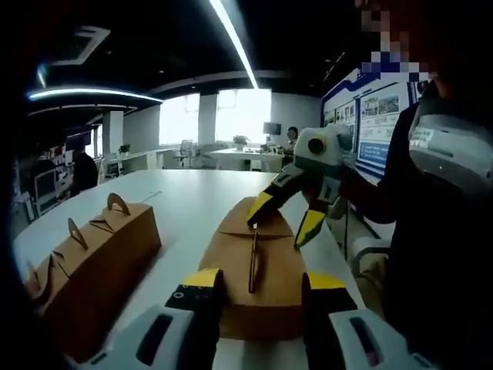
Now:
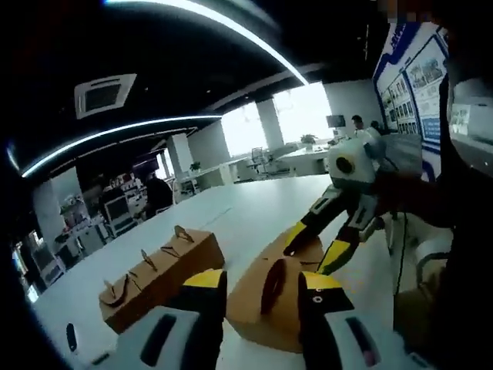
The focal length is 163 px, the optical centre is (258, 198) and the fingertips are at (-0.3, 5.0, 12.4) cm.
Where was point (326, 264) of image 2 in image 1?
[307, 231]
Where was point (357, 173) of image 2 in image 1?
[327, 155]
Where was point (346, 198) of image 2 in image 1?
[306, 178]
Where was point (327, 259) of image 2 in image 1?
[305, 227]
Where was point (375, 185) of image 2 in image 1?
[340, 169]
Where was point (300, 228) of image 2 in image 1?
[265, 198]
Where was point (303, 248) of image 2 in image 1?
[266, 221]
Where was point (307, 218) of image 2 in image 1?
[270, 190]
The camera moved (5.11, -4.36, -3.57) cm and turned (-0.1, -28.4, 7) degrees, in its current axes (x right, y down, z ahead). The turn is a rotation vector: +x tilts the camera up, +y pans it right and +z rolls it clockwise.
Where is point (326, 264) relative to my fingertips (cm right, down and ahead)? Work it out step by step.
Same point in image 1: (307, 231)
Lens distortion: significant, but it mostly cancels in the depth
With the camera's turn undone = (307, 231) rotated by (0.1, 28.4, -7) degrees = (427, 228)
Disparity in x = 427 − 326 = 101 px
Pixels from centre = 427 − 258 = 169 px
Depth = (focal length × move right − pixels from centre × move ahead) / disparity = (163 × 5.11 − 169 × (-3.57)) / 101 = (832.93 − (-603.33)) / 101 = 1436.26 / 101 = 14.2 cm
Right of the camera ≈ 6.8 cm
Down from the camera ≈ 6.5 cm
Offset = (right, down, depth) − fingertips = (6.8, 6.5, 14.2) − (-0.3, 5.0, 12.4) = (7.1, 1.5, 1.8) cm
Between the fingers? no
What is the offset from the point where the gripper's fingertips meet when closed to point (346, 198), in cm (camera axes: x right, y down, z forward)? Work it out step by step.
Same point in image 1: (306, 178)
Lens distortion: too large to triangulate
Estimated depth ≈ 21.4 cm
Right of the camera ≈ 12.8 cm
Down from the camera ≈ 0.0 cm
Offset = (right, down, depth) − fingertips = (12.8, 0.0, 21.4) − (-0.3, 5.0, 12.4) = (13.1, -5.0, 9.0) cm
Between the fingers? no
